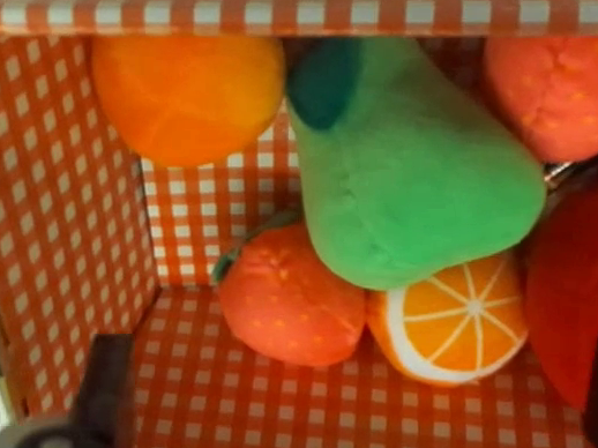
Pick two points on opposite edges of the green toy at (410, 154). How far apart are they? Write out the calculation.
Actual size ≈ 5.9 cm
Edges: (300, 173), (514, 137)
Size in pixels = √((514 - 300)² + (173 - 137)²) = 217 px
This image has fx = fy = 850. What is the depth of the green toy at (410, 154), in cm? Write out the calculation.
Distance from the camera = focal length × actual size / size in pixels = 850 × 5.9 / 217 = 23.1 cm
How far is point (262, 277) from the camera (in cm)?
27.8
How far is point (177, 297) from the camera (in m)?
0.337
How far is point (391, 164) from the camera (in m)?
0.226
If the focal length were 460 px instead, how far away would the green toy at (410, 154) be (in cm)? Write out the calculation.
Distance from the camera = focal length × actual size / size in pixels = 460 × 5.9 / 217 = 12.5 cm
